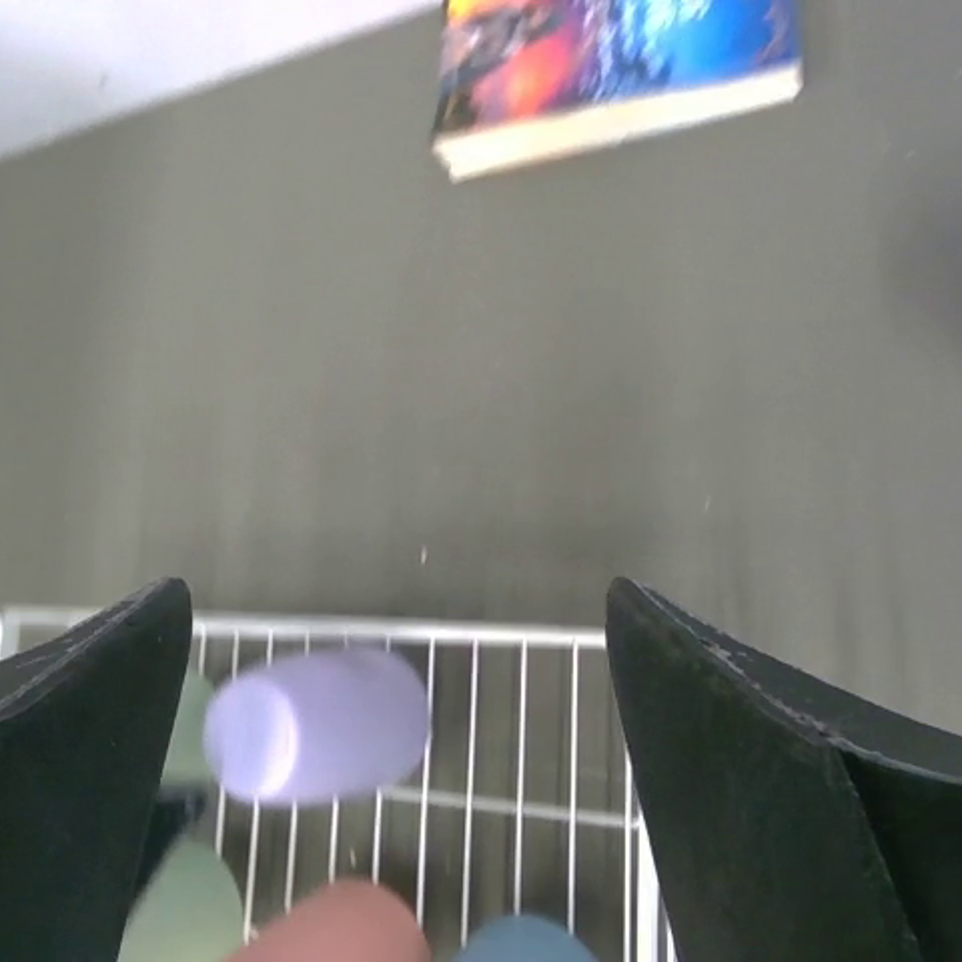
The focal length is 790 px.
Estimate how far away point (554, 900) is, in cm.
41.6
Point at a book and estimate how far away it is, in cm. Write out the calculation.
Position in the image: (544, 79)
Edge pixels: (441, 90), (800, 90)
Apparent size = 800 − 441 = 359 px
Physical size ≈ 21.6 cm
Distance from the camera = focal length × physical size ÷ apparent size = 790 × 21.6 ÷ 359 = 47.5 cm
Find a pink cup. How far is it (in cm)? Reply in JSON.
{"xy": [351, 920], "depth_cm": 37.2}
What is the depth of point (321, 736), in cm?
34.2
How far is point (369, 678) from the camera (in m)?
0.39
